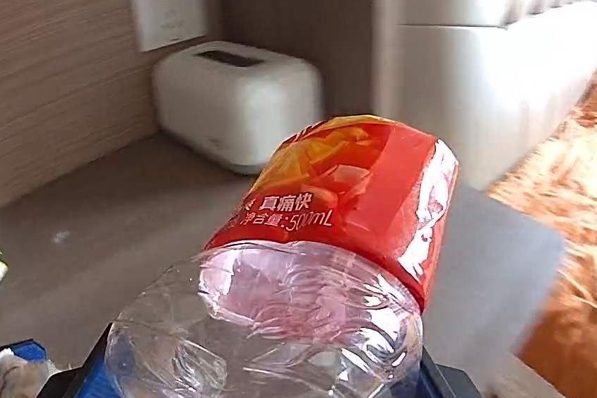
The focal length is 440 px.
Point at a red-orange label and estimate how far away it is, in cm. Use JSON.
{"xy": [367, 187], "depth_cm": 10.9}
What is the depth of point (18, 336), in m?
0.27
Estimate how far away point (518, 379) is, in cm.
56.4
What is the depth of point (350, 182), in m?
0.11
